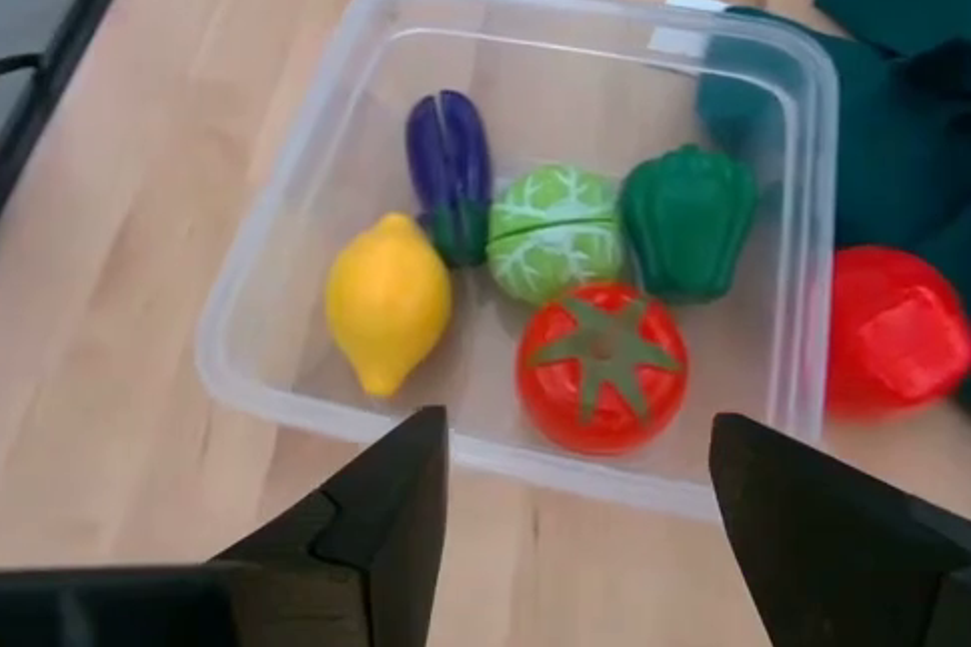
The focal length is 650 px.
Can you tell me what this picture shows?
A black gripper is over a wooden surface near a clear plastic container of toy produce, including an eggplant, a lemon, a cabbage, a green pepper and a tomato, with a red object and dark green fabric beside it.
Width of the eggplant at (x=445, y=147) please. Give it in cm. Reply in plain English.
2.9 cm, roughly.
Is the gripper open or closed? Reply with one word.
Open
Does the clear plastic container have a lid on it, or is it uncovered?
The clear plastic container is uncovered.
